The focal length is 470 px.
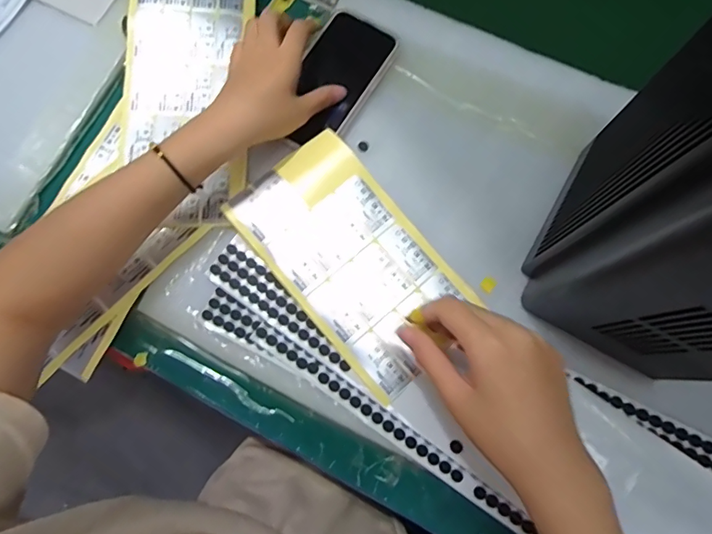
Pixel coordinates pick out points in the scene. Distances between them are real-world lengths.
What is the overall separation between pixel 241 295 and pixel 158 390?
0.771m

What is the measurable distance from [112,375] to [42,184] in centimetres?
74.9

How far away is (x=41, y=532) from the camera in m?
0.242

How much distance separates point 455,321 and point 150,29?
415mm

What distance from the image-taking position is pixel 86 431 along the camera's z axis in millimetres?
1020

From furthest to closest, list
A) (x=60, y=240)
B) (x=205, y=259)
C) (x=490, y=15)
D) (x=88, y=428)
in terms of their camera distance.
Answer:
1. (x=88, y=428)
2. (x=490, y=15)
3. (x=205, y=259)
4. (x=60, y=240)

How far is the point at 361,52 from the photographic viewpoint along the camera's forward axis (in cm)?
45.5

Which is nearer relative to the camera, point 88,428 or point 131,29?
point 131,29

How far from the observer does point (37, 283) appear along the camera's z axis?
0.326m

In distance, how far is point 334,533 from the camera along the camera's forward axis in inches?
18.20

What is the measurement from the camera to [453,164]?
44.4 cm

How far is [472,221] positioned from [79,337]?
0.363 metres

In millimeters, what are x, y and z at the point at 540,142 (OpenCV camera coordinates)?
(172, -117, 444)

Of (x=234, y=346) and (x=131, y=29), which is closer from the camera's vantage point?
(x=234, y=346)

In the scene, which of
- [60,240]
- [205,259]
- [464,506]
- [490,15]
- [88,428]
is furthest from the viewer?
[88,428]

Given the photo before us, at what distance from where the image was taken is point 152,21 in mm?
473

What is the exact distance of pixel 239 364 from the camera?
1.331 ft

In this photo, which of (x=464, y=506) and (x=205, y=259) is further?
(x=205, y=259)

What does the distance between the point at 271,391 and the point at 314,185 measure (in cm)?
18.2

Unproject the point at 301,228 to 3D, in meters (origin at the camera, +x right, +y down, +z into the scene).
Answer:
(-0.047, -0.033, 0.409)

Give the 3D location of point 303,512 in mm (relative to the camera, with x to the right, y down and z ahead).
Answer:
(-52, 246, 477)

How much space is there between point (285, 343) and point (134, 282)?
0.148m

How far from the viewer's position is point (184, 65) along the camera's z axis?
466 mm
